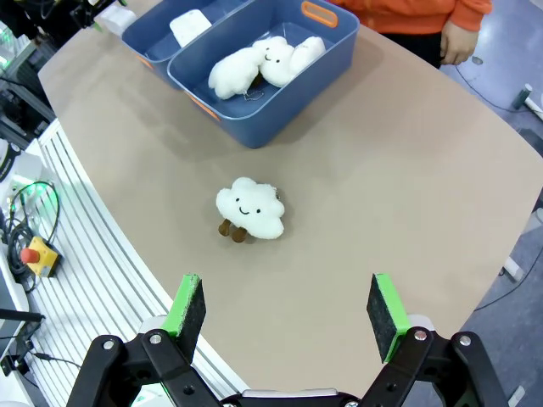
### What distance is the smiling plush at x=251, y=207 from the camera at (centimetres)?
40.2

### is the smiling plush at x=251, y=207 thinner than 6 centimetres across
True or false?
false

